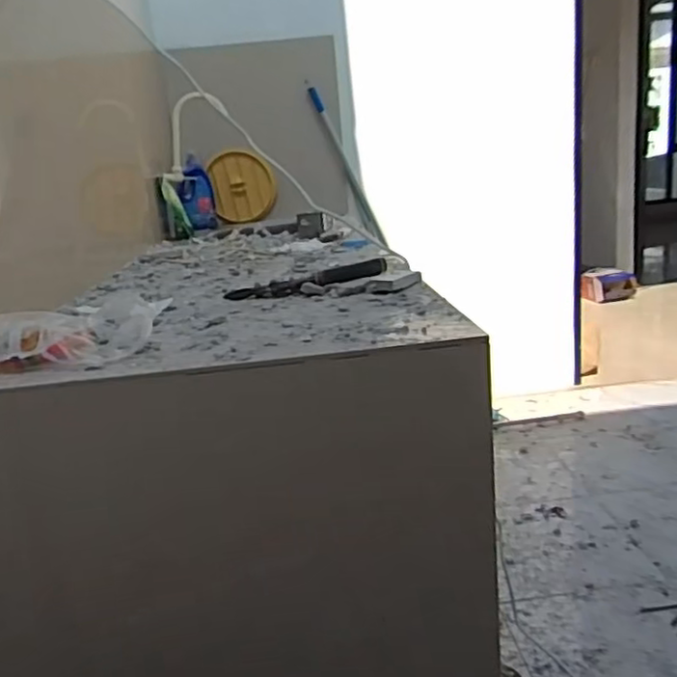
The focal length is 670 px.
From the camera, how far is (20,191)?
232.1cm

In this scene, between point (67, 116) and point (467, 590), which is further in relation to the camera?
point (67, 116)

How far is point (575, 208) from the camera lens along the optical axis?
2.182 metres

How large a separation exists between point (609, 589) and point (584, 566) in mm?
79

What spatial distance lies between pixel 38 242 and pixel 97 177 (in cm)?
41.8

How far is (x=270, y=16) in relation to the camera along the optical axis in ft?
7.180

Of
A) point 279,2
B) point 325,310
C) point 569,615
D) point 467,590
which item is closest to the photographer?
point 467,590

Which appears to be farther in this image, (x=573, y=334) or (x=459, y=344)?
(x=573, y=334)

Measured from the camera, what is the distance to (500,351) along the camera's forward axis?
256.1 cm

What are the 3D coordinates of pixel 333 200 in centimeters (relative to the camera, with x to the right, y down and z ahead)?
(-1.8, -45.8, 220.6)

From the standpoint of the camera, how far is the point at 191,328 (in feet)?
2.768

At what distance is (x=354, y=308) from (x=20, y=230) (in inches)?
75.79

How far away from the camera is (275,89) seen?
2.197m

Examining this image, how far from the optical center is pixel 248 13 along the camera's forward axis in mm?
2206

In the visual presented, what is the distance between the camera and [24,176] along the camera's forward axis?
2.291 meters

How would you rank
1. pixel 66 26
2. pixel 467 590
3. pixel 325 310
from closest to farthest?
pixel 467 590 → pixel 325 310 → pixel 66 26

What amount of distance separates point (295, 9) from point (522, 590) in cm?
186.2

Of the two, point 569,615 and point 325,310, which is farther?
point 569,615

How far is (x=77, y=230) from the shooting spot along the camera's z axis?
2.251 metres

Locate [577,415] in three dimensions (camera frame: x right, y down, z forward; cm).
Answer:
(76.6, 24.6, 213.8)

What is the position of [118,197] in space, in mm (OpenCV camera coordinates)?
(-707, -454, 2139)

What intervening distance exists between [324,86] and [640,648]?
5.803 feet
